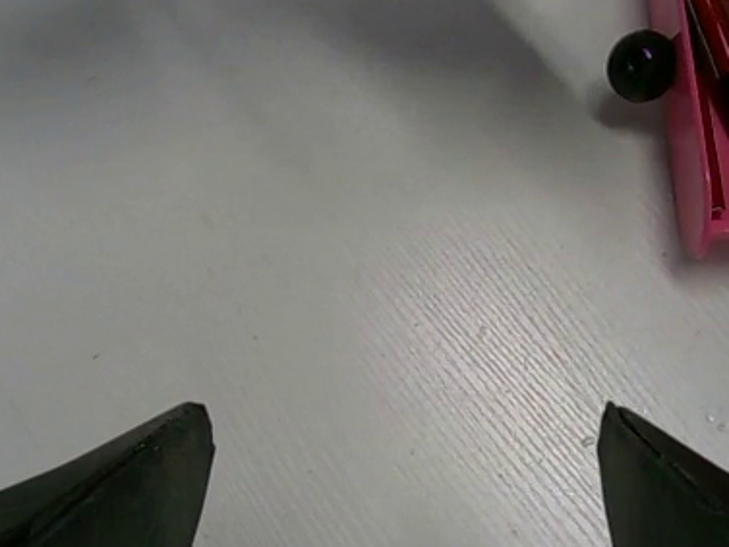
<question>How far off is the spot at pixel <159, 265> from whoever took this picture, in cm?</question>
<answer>The camera is 36 centimetres from the spot at pixel <159, 265>.</answer>
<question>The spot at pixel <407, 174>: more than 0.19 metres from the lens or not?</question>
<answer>Yes.</answer>
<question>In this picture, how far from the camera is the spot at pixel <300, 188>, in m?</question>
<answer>Depth: 0.36 metres.</answer>
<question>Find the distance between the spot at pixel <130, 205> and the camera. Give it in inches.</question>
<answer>Around 15 inches.</answer>
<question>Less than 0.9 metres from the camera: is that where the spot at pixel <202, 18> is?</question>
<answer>Yes.</answer>
